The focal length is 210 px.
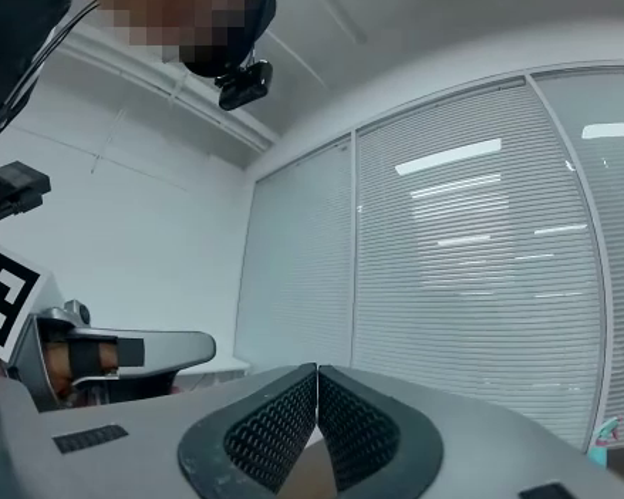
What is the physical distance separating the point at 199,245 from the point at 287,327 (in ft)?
3.29

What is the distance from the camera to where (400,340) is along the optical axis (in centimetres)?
87.8

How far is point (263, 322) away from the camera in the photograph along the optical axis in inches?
58.92

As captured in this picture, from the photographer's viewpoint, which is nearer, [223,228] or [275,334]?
[275,334]

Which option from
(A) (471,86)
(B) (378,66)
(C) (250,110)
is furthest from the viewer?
(C) (250,110)

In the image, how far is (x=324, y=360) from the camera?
1102 millimetres

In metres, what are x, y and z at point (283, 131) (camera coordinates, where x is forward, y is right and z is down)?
(1.930, -0.274, -1.133)

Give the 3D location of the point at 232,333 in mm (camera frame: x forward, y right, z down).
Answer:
(1707, -681, 711)

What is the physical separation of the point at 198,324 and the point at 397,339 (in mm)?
1461

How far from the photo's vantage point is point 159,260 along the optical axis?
1442 millimetres

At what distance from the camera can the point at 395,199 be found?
1062mm

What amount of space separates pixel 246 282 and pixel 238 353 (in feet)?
1.96

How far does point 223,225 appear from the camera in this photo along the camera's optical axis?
1.85 m

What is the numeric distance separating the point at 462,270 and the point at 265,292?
1266mm

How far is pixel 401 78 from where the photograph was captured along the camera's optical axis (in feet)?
3.96

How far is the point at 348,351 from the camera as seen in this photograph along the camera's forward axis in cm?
102.3

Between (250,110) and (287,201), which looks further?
(250,110)

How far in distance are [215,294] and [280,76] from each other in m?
2.30

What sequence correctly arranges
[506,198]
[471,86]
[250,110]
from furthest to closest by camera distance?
1. [250,110]
2. [471,86]
3. [506,198]

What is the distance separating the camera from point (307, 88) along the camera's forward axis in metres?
1.89

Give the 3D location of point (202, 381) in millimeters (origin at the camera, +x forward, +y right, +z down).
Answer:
(1458, -884, 1052)

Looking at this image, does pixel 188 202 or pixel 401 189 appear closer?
pixel 401 189

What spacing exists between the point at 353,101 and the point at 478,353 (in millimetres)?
1738
